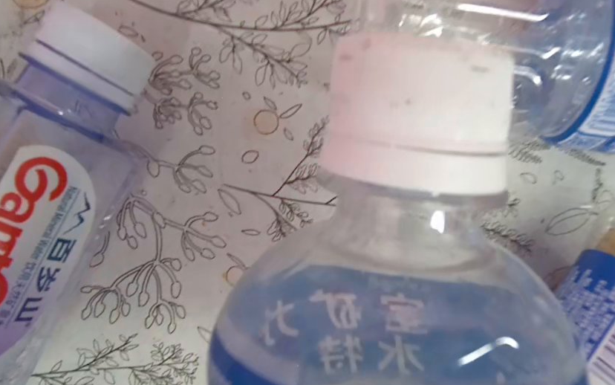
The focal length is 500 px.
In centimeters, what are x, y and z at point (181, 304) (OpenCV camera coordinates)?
(-4.4, 3.7, 19.4)

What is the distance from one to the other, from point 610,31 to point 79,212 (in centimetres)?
16.0

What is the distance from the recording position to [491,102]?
0.076 m

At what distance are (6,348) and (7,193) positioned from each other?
41 millimetres

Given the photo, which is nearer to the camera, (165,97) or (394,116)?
(394,116)

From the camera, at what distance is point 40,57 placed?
0.154 meters

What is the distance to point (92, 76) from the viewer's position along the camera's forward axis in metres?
0.157

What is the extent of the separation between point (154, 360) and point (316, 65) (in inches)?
4.60

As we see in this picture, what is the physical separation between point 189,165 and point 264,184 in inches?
1.10

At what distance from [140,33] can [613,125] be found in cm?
16.9

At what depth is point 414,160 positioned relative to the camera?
77mm

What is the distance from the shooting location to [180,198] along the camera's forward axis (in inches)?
7.64

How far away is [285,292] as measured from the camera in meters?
0.079

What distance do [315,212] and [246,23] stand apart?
2.86 inches

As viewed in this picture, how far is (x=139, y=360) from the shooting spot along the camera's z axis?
0.637 ft

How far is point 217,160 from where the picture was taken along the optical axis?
0.636ft

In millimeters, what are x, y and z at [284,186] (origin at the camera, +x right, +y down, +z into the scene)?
(-7, -3, 194)

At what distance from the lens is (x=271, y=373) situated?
71 millimetres

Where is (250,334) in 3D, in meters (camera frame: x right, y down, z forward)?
(-0.008, 0.019, 0.077)

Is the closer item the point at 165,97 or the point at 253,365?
the point at 253,365
